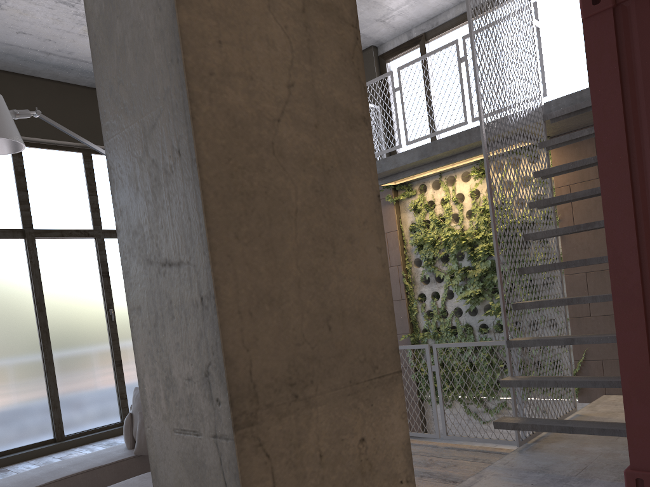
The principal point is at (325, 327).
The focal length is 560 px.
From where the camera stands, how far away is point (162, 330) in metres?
1.14

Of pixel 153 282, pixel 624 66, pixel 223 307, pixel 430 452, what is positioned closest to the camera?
pixel 223 307

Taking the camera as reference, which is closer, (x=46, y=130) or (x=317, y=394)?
(x=317, y=394)

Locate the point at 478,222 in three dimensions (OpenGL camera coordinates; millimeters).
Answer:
(2009, 1370, -7296)

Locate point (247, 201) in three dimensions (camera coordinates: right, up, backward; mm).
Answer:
(-148, 241, -1069)

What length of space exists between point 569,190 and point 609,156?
132 inches

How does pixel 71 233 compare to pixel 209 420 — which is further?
pixel 71 233

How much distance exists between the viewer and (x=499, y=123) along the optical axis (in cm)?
479

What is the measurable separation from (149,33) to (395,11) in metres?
7.10

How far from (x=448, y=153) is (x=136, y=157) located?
5.94 metres

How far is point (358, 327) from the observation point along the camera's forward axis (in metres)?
1.28

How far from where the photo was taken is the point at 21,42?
673 centimetres

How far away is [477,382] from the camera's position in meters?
7.58

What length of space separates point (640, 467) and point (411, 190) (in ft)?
18.0

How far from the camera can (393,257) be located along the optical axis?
8148mm

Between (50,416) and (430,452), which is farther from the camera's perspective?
(50,416)

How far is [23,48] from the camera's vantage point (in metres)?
6.86

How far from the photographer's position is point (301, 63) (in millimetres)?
1200

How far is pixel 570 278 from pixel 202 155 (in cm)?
621

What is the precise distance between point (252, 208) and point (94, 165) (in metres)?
8.29

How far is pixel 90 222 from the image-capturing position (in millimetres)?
8250

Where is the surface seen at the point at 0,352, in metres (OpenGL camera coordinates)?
(-4.25, -0.33, -7.29)

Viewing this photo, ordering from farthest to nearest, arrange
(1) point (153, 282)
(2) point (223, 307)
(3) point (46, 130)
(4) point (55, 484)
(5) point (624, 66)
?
1. (3) point (46, 130)
2. (4) point (55, 484)
3. (5) point (624, 66)
4. (1) point (153, 282)
5. (2) point (223, 307)
